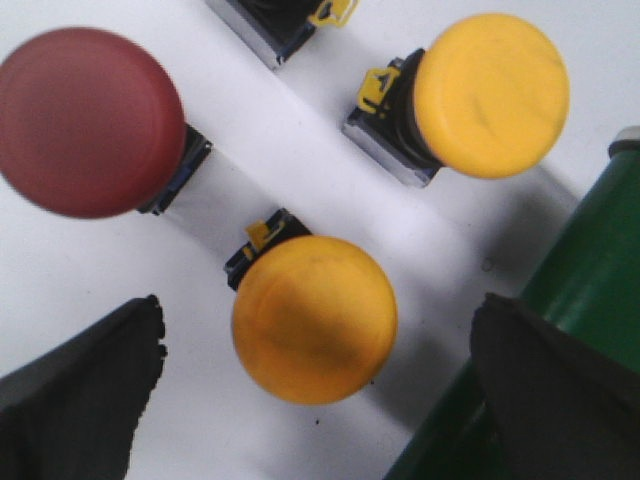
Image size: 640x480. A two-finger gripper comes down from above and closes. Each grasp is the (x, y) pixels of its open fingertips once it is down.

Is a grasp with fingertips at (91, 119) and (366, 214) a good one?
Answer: No

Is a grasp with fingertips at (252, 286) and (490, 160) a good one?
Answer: No

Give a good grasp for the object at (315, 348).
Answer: [[207, 360], [391, 237]]

